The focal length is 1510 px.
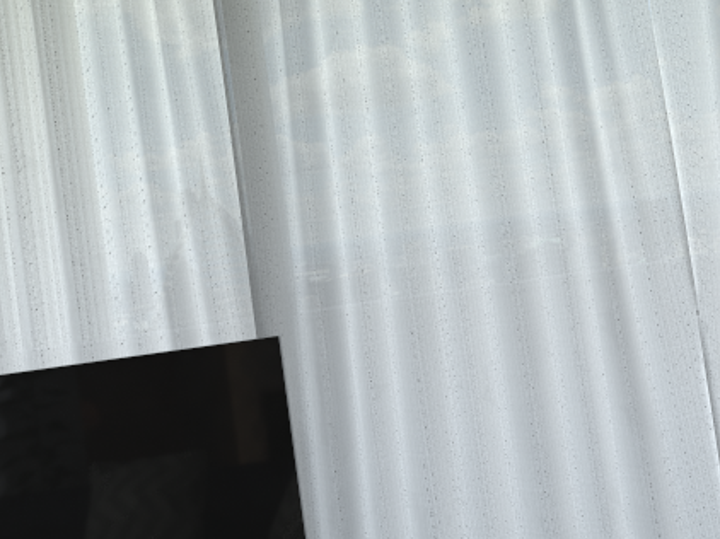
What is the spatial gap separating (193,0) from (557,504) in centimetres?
157

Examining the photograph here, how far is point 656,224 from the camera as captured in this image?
3.75 metres

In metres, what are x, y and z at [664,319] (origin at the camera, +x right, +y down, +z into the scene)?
(0.76, 0.13, 3.74)

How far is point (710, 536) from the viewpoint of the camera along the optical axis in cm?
375

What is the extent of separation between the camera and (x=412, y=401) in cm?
382

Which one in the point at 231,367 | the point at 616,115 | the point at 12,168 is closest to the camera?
the point at 231,367

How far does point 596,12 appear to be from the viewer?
3710 millimetres

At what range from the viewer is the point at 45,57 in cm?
390

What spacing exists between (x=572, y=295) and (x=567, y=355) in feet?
0.50

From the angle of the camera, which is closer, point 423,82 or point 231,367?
point 231,367

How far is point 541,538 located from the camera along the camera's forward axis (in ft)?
12.4

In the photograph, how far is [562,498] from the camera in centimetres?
379

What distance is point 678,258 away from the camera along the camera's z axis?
3732 millimetres

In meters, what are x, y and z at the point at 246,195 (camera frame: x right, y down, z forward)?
(-0.29, -0.19, 3.86)

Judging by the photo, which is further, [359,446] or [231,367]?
[359,446]

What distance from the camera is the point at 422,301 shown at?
12.5 ft

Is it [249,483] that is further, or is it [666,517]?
[666,517]

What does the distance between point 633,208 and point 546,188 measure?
0.22 m

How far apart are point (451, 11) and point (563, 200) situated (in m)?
0.57

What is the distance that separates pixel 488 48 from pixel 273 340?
4.83 feet

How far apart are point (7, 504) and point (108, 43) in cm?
166

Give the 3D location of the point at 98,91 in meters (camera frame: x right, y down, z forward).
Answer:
(-0.68, -0.47, 3.96)

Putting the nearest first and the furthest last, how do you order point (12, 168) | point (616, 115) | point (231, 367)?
point (231, 367), point (616, 115), point (12, 168)
